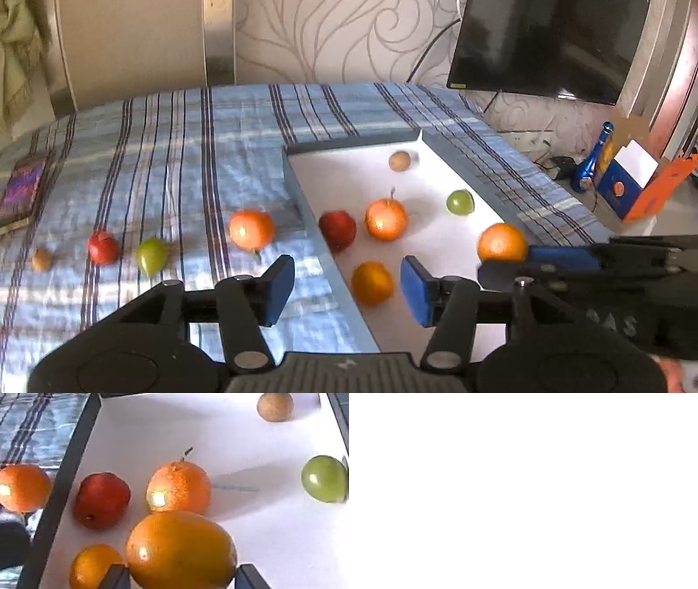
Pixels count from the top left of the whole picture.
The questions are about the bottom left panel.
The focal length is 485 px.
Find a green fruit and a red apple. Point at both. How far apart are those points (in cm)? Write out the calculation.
Green fruit: pixel (325, 479), depth ≈ 26.9 cm
Red apple: pixel (102, 500), depth ≈ 28.5 cm
Difference across the image ≈ 13.0 cm
Depth difference = 28.5 - 26.9 = 1.6 cm
Total distance = √(difference across the image² + depth difference²) = √(13.0² + 1.6²) = 13.1 cm
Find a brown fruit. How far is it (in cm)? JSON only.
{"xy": [275, 405], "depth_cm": 34.2}
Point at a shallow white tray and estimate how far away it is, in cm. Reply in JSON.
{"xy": [302, 578], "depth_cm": 24.2}
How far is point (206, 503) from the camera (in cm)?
28.0
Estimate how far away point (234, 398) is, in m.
0.364
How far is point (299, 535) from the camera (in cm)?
26.5
